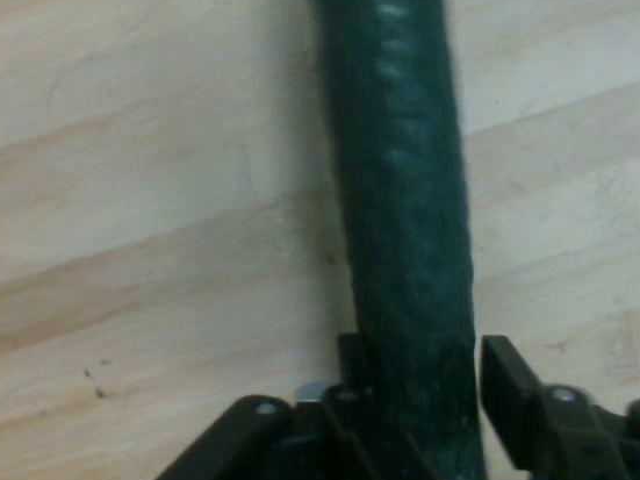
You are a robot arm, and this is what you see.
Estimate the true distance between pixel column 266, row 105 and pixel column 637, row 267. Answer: 141 millimetres.
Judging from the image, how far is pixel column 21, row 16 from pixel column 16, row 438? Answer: 155 millimetres.
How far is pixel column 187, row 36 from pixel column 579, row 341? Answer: 176 millimetres.
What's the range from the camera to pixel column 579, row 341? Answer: 243 millimetres.
